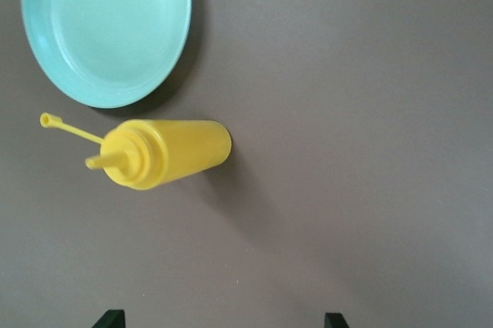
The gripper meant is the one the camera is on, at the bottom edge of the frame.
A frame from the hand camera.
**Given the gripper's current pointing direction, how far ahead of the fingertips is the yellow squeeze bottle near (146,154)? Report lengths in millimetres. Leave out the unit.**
61

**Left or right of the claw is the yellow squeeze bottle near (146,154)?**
left

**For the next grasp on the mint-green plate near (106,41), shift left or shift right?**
left

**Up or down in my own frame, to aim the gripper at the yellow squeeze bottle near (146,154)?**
up

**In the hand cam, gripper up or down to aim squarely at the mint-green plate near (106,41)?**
up

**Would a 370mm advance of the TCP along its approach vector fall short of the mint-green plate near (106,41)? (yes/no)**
No.

